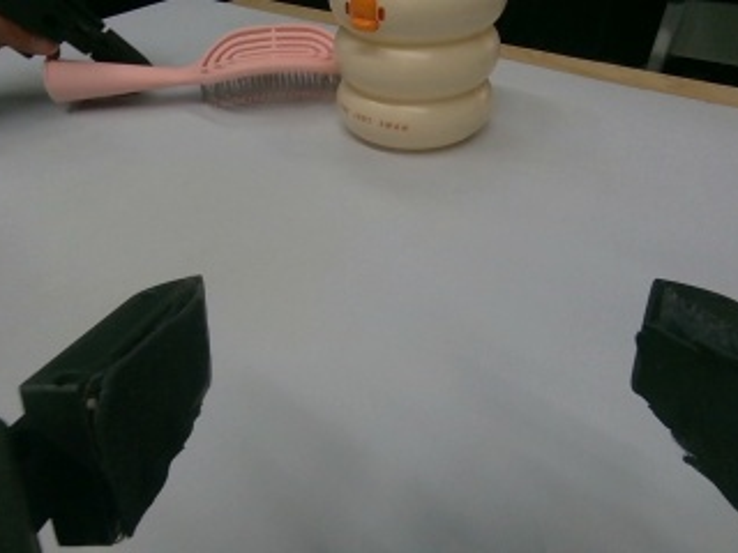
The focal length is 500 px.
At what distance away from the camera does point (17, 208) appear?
285mm

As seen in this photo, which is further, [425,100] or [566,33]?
[566,33]

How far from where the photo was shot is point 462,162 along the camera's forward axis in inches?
11.99

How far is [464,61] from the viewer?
27.8 cm

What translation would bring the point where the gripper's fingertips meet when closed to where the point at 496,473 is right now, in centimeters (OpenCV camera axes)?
(3.2, 5.7, 4.8)

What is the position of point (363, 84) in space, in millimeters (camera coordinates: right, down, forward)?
(-3, -113, 293)

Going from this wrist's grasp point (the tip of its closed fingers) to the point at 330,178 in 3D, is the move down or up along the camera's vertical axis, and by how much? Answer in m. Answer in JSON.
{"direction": "up", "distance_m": 0.064}

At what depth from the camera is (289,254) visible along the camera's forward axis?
245 millimetres

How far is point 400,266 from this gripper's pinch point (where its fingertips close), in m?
0.125

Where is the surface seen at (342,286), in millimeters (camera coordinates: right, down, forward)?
(-12, 5, 227)

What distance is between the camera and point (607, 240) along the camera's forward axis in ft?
0.801

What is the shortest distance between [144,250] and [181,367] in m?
0.197

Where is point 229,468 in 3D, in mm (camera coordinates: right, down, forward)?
(-46, 64, 165)

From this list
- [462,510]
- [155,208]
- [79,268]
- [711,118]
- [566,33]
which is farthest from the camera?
[566,33]

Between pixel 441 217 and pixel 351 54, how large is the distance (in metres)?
0.111

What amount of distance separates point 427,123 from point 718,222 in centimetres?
16.2

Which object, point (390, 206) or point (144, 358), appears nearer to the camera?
point (144, 358)

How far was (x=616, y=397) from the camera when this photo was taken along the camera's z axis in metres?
0.180

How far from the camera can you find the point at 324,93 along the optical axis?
0.390 meters

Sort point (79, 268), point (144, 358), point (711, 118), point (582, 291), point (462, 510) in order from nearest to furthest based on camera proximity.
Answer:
point (144, 358) → point (462, 510) → point (582, 291) → point (79, 268) → point (711, 118)

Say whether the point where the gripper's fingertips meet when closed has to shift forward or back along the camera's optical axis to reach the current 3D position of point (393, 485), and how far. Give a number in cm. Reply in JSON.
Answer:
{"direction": "forward", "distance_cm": 4.7}

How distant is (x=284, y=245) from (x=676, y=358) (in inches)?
7.76

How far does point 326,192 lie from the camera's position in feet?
0.936

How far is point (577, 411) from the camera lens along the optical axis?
0.176 m

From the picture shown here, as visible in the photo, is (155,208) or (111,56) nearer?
(155,208)

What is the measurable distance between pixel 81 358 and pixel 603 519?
0.150m

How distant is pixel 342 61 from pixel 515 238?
0.486 feet
